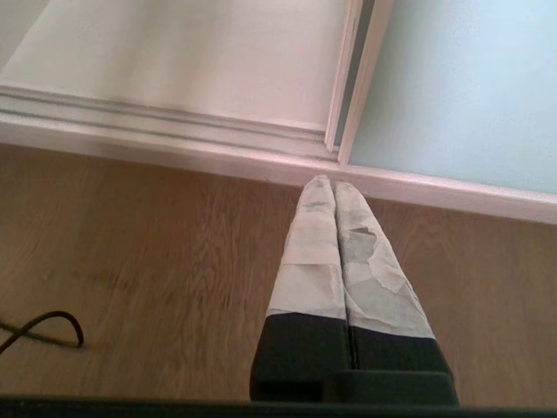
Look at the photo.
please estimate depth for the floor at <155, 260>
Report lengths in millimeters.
Around 666 millimeters.
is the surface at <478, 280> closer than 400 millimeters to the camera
No.
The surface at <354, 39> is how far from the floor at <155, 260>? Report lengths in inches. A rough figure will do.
Roughly 19 inches.
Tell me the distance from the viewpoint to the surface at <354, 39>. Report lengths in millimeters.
Roughly 481 millimeters.
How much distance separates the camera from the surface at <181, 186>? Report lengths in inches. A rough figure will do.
Approximately 29 inches.
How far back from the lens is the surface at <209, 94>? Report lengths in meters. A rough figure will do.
It's roughly 0.75 meters from the lens.
